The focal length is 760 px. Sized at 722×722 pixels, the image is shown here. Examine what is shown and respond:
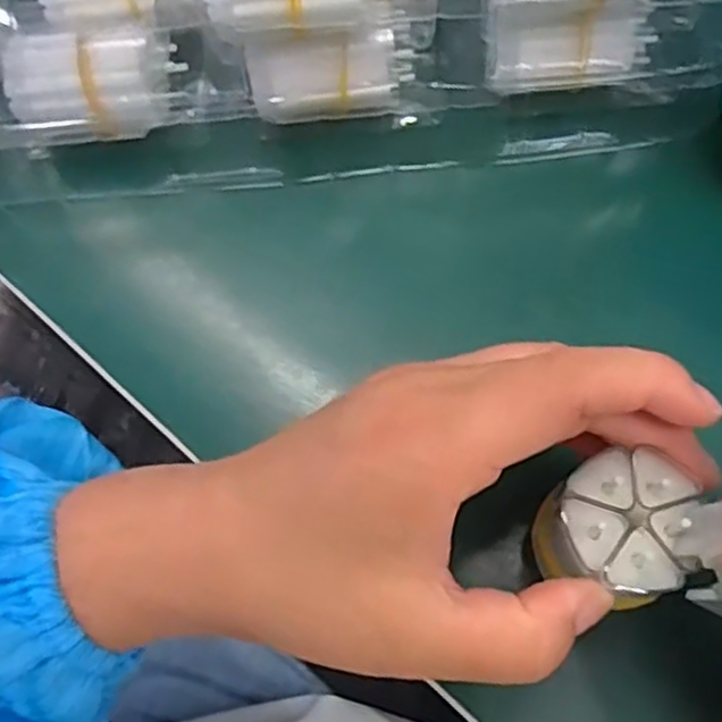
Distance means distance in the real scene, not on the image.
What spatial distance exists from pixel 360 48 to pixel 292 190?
0.062 meters

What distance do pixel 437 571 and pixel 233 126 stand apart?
0.217 metres

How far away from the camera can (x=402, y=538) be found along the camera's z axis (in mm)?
177

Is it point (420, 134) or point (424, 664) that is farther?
point (420, 134)

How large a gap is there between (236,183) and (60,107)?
0.249ft

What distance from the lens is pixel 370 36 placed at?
29.0 cm

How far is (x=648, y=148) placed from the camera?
1.003ft

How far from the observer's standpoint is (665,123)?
30.8cm

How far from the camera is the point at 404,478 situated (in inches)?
7.00

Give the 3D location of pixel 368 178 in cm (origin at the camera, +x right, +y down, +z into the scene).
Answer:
(0.3, -7.5, 31.3)

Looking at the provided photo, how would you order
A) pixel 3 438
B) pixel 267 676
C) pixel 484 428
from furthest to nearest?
pixel 267 676, pixel 3 438, pixel 484 428

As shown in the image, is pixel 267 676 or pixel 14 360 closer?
pixel 267 676

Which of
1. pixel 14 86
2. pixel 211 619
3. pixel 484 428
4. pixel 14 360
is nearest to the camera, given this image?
pixel 484 428

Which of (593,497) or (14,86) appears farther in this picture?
(14,86)

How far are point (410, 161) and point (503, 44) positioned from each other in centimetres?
5.6

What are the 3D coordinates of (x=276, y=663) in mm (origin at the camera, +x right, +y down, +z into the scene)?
(-45, 164, 413)

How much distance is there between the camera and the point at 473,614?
7.24 inches

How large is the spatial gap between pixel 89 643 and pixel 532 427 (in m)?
0.141

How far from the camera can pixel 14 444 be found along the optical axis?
27.2cm

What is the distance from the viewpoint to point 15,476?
0.831ft

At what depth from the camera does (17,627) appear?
0.210 m

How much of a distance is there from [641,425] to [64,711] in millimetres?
183

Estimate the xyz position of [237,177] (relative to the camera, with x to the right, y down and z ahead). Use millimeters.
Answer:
(-51, -76, 317)
